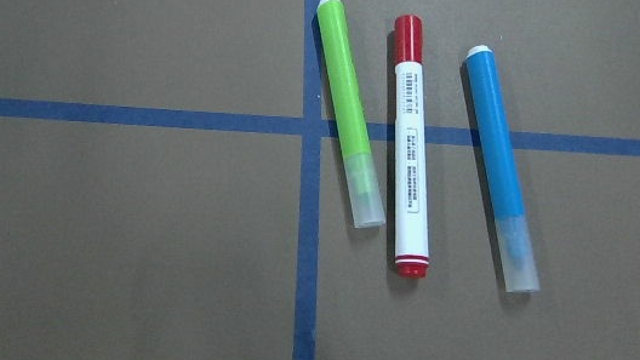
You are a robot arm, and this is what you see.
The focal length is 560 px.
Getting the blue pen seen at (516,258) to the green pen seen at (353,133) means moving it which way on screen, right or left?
left

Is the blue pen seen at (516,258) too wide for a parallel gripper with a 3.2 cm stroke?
no

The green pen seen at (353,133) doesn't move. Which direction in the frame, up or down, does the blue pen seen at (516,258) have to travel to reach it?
up

